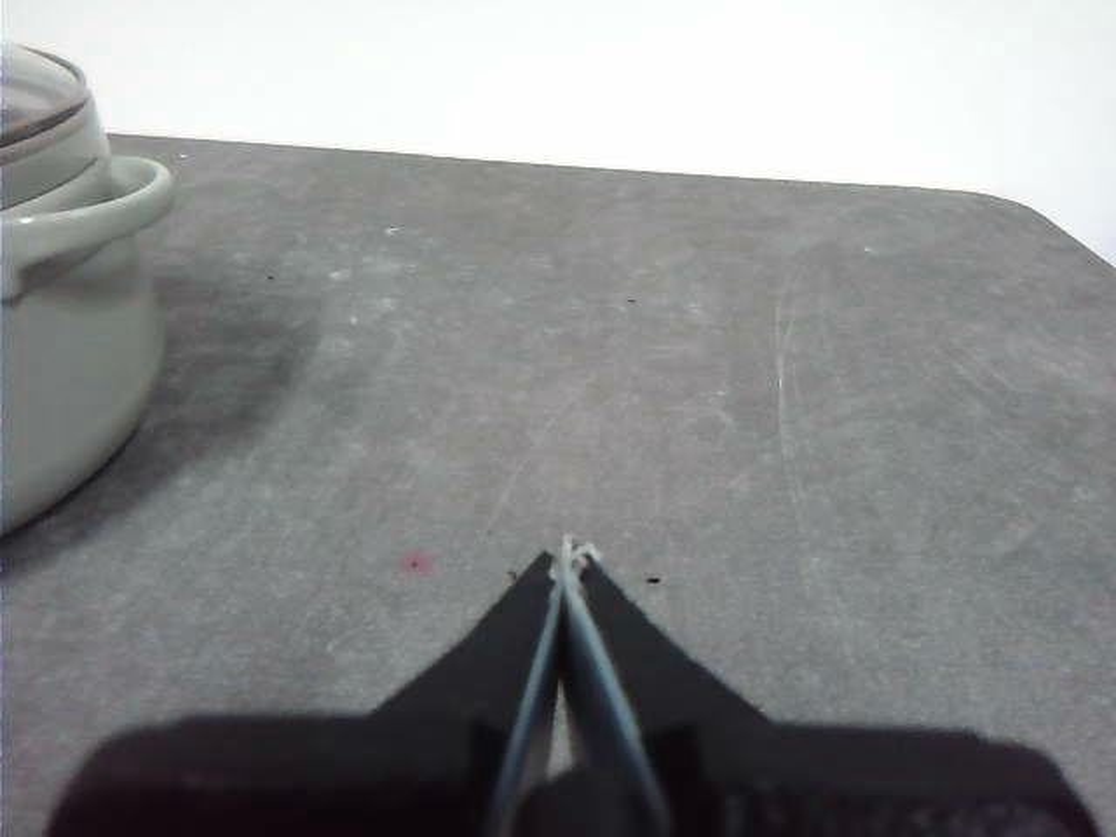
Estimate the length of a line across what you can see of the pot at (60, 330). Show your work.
Physical span ≈ 14.8 cm
Edges: (87, 84), (87, 480)
Span in the image = 480 - 84 = 396 px
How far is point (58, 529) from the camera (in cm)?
29.6
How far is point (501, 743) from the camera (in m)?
0.072
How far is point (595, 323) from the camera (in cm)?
46.5
